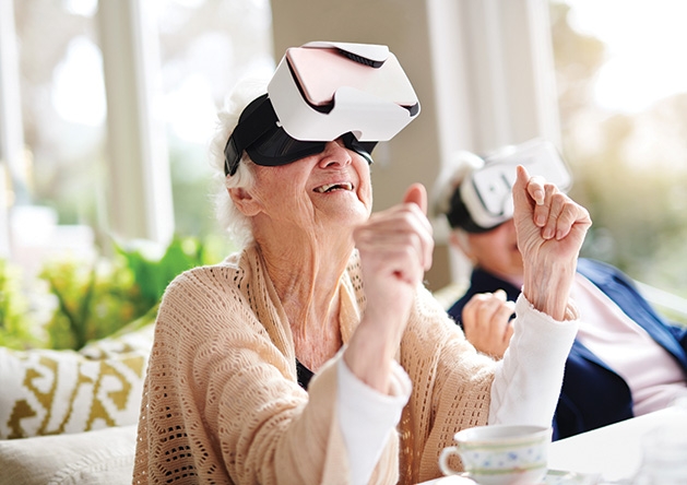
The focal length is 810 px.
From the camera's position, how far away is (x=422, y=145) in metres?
2.94

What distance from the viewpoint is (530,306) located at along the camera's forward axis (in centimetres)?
122

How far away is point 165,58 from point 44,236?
3.62ft

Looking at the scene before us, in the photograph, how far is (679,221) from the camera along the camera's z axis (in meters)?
2.60

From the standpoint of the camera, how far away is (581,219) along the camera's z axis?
3.91ft

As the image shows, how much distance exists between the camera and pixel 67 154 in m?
4.12

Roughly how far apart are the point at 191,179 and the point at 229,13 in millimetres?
828

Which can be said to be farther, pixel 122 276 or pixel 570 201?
pixel 122 276

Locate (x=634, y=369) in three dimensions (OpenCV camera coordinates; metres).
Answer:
(0.73, 0.32, 2.04)

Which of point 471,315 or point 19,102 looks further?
point 19,102

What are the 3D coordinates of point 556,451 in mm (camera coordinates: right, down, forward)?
(307, 302, 1166)

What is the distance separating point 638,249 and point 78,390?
187cm

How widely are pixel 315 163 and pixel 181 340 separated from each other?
13.3 inches

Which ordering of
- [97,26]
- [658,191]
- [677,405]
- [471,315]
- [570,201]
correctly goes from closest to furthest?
[570,201]
[677,405]
[471,315]
[658,191]
[97,26]

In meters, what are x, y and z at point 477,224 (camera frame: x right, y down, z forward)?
(0.37, -0.05, 2.21)

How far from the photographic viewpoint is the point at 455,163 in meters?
2.35

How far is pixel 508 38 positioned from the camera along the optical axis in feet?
9.78

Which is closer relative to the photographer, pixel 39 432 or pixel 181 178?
pixel 39 432

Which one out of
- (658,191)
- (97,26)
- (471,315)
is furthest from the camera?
(97,26)

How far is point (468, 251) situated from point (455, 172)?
9.2 inches

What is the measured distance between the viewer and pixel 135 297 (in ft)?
8.84

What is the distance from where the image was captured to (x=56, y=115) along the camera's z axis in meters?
4.12

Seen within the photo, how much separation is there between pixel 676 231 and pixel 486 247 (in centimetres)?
77
